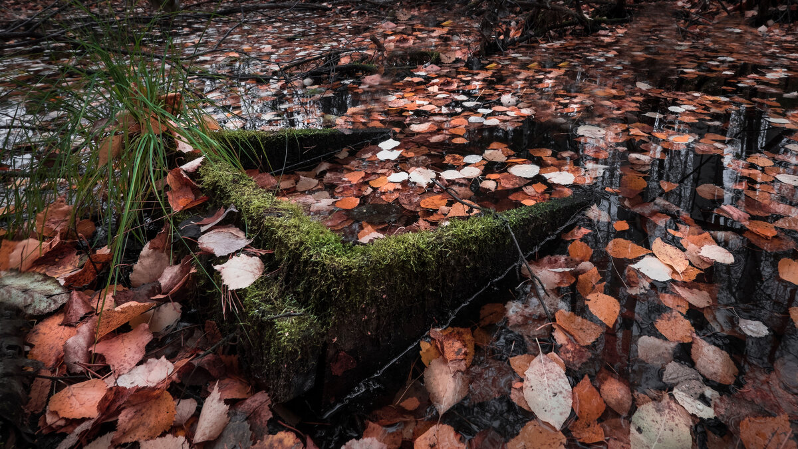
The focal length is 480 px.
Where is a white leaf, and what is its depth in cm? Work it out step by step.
Position in the image: (547, 390)
Edges: (538, 354), (559, 428)
Apparent size = √((559 - 538)² + (428 - 354)²) = 77 px
Actual size ≈ 6.9 cm
Distance from the camera = focal length × actual size / apparent size = 480 × 6.9 / 77 = 43.0 cm
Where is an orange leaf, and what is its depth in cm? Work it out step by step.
Position in the image: (144, 416)
Edges: (112, 440), (171, 397)
Apparent size = √((171 - 112)² + (440 - 397)²) = 73 px
Actual size ≈ 5.9 cm
Distance from the camera = focal length × actual size / apparent size = 480 × 5.9 / 73 = 38.8 cm
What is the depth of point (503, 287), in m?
0.564
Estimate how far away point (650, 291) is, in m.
0.540
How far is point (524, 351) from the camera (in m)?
0.488
